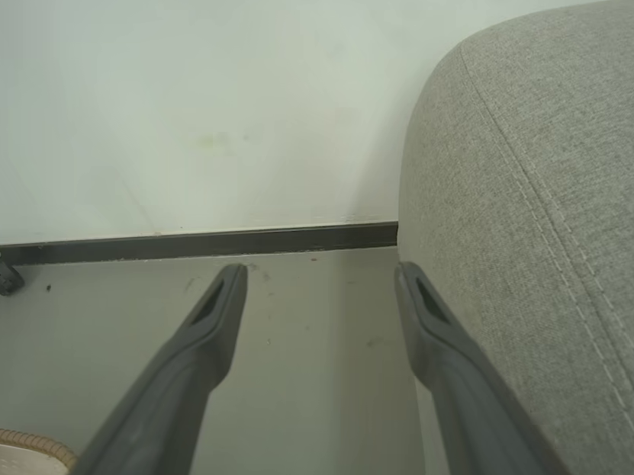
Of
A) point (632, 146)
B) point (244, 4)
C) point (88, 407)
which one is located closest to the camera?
point (632, 146)

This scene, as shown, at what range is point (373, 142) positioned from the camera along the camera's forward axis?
44.7 centimetres

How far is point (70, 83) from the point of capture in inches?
17.02

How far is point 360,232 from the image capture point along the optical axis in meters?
0.55

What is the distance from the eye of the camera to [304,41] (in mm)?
374

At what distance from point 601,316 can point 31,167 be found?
653 millimetres

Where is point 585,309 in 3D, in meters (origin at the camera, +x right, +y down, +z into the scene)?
(0.085, 0.023, 0.112)

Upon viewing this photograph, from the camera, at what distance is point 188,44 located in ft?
1.27

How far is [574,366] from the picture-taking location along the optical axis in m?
0.11

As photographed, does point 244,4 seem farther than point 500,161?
Yes

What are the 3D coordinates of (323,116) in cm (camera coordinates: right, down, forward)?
(0.8, -14.0, 43.0)

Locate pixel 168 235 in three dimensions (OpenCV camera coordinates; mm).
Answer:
(-236, -3, 601)

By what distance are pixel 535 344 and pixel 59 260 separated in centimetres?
75.2

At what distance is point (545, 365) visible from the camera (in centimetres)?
11.7

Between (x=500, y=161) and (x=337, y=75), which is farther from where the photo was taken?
(x=337, y=75)

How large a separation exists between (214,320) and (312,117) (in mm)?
382

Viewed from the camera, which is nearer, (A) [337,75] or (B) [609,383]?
(B) [609,383]

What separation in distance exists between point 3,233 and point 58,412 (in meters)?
0.35

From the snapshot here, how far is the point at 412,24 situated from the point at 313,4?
9.7cm

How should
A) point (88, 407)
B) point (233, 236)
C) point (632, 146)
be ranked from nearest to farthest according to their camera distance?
point (632, 146) → point (88, 407) → point (233, 236)

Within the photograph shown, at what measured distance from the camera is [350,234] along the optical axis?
55.2cm

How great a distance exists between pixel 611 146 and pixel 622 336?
81 mm

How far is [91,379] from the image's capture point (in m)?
0.49
